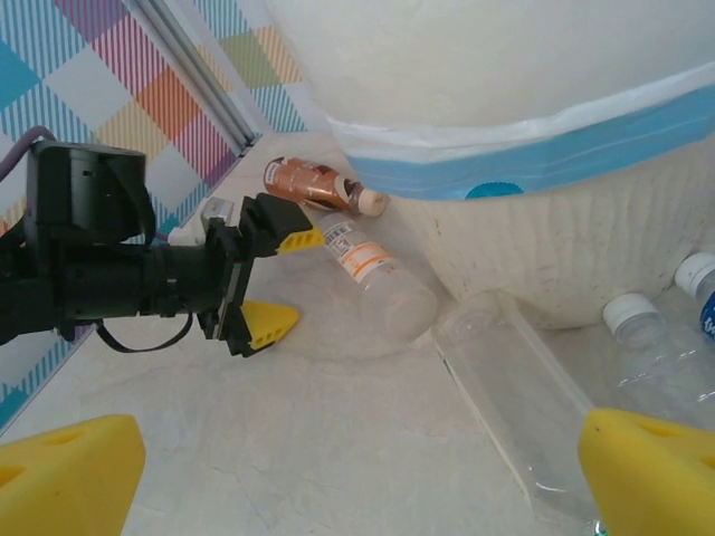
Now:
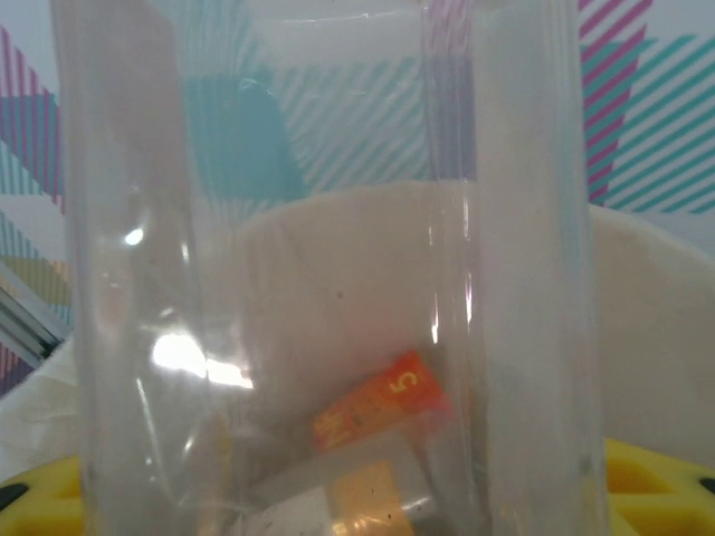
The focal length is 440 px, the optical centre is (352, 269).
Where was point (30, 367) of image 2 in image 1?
[235, 155]
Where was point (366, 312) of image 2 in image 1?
out of view
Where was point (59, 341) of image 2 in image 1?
[255, 135]
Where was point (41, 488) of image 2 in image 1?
on the gripper
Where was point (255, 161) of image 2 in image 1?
out of view
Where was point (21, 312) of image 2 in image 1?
[231, 105]
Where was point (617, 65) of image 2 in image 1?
out of view
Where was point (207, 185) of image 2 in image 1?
out of view
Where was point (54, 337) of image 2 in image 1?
[251, 132]
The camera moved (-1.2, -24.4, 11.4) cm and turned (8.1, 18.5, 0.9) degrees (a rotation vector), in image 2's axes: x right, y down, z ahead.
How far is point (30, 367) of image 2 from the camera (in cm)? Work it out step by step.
In image 1: (235, 155)
Lens distortion: small
With the camera's turn undone = (235, 155) rotated by (-8.1, -18.5, -0.9) degrees = (66, 211)
Shift in y = 211 − 367 = -156 px
Pixels from centre = 211 − 269 = -58 px
Depth = (focal length × move down − pixels from centre × move ahead) ÷ shift = (440 × (-24.4) − (-58) × 11.4) ÷ (-156) = (-10736 − (-661.2)) ÷ (-156) = -10074.8 ÷ (-156) = 64.6 cm
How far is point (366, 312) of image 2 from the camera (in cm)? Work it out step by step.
In image 1: out of view, so can't triangulate
Depth ≈ 22.7 cm
